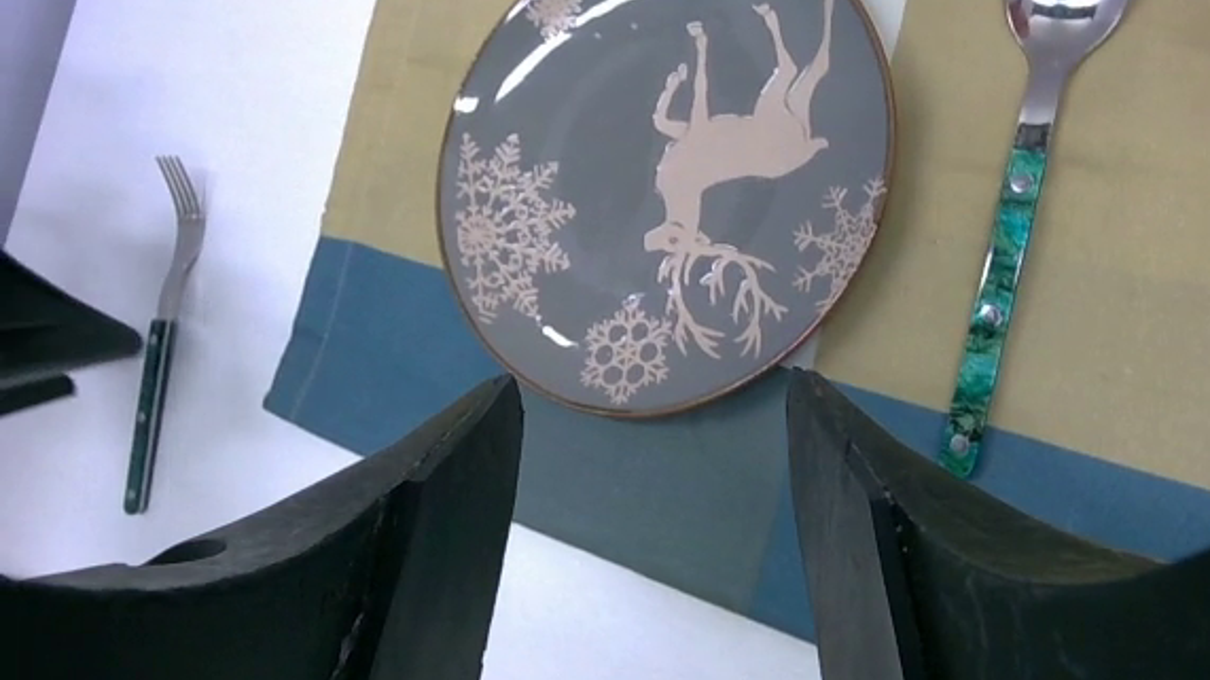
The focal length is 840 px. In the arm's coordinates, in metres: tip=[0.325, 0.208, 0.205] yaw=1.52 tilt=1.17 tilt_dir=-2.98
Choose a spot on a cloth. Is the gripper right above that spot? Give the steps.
Cloth: at (1175, 416)
Spot straight below the gripper: (895, 440)
Error right in the picture ~ 0.089 m
Error up in the picture ~ 0.004 m
Picture right, in the arm's axes = (cos(yaw), sin(yaw)) = (cos(1.52), sin(1.52)) = (0.051, 0.999)
Picture up, in the arm's axes = (-sin(yaw), cos(yaw)) = (-0.999, 0.051)
Move = error right * picture right + error up * picture up = 0.089 * (0.051, 0.999) + 0.004 * (-0.999, 0.051) = (0.001, 0.089) m
Target = tip + move = (0.325, 0.208) + (0.001, 0.089) = (0.326, 0.297) m
Length of the move = sqrt(0.001**2 + 0.089**2) = 0.089 m
Lined up (within 0.02 m)? 0.089 >= 0.02, so no
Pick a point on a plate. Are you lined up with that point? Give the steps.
Plate: at (666, 159)
Spot straight below the gripper: (895, 440)
Error right in the picture ~ -0.085 m
Error up in the picture ~ 0.120 m
Picture right, in the arm's axes = (cos(yaw), sin(yaw)) = (cos(1.52), sin(1.52)) = (0.051, 0.999)
Picture up, in the arm's axes = (-sin(yaw), cos(yaw)) = (-0.999, 0.051)
Move = error right * picture right + error up * picture up = -0.085 * (0.051, 0.999) + 0.120 * (-0.999, 0.051) = (-0.124, -0.079) m
Target = tip + move = (0.325, 0.208) + (-0.124, -0.079) = (0.201, 0.129) m
Length of the move = sqrt((-0.124)**2 + (-0.079)**2) = 0.147 m
Lined up (within 0.02 m)? 0.147 >= 0.02, so no
